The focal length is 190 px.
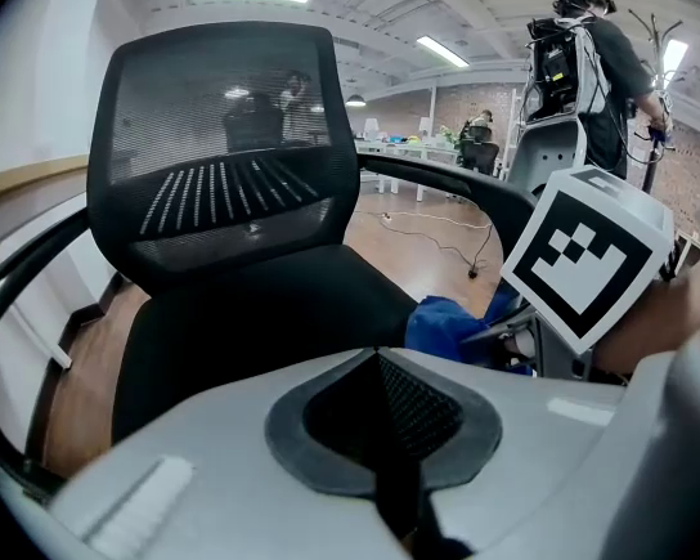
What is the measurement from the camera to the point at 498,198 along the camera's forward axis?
15.0cm

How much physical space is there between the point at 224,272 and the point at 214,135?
26.6cm

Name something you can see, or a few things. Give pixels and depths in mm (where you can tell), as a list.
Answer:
- person (622,72)
- blue cloth (454,325): 199 mm
- black office chair seat (256,319): 297 mm
- mesh backrest (230,152)

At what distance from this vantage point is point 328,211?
15.36 inches

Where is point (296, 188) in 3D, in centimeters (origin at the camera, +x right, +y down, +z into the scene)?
(-10.3, -16.8, 33.5)

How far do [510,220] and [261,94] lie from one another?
439 mm

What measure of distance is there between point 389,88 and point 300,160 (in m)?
5.95

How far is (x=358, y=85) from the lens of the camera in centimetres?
352.5

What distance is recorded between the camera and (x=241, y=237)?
1.160ft

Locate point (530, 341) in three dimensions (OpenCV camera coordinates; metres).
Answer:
(0.113, 0.043, 0.093)

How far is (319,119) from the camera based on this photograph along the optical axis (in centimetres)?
29.4

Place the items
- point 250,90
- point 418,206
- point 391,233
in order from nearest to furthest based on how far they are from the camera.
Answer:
point 250,90
point 391,233
point 418,206

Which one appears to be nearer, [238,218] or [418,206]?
[238,218]

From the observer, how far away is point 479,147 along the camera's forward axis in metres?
1.77

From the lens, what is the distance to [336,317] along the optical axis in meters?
0.30

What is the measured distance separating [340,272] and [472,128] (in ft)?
9.06

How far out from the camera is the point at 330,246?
1.528 ft

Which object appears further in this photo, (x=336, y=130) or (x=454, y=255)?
(x=454, y=255)
